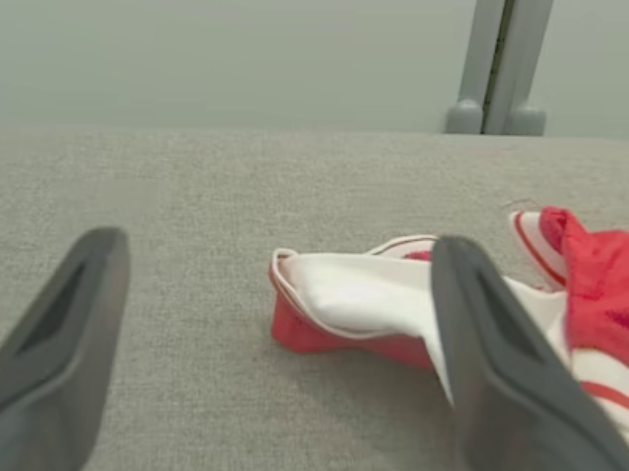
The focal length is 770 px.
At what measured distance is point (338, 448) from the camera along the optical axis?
0.239 meters

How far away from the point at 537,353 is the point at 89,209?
287 mm

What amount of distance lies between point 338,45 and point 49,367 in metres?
0.748

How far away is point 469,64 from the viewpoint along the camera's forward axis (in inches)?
32.34

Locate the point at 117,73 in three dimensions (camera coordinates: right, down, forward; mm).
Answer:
(-205, -170, 776)

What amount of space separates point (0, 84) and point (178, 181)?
490 millimetres

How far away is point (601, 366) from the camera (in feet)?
0.661

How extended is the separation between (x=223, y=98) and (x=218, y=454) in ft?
2.022

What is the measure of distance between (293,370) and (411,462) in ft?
0.167

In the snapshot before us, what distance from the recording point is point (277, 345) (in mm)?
274

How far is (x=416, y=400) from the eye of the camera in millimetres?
259

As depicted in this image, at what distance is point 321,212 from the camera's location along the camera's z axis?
0.359 metres

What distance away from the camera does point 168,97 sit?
0.798 metres

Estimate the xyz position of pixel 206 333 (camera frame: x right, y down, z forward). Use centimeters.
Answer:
(-4.0, 3.6, 27.7)

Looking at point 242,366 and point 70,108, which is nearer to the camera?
point 242,366

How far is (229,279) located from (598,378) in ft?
0.496

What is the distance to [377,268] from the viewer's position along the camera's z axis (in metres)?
0.248

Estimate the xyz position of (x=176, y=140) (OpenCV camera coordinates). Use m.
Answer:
(-0.077, -0.053, 0.419)

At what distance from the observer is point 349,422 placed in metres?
0.248
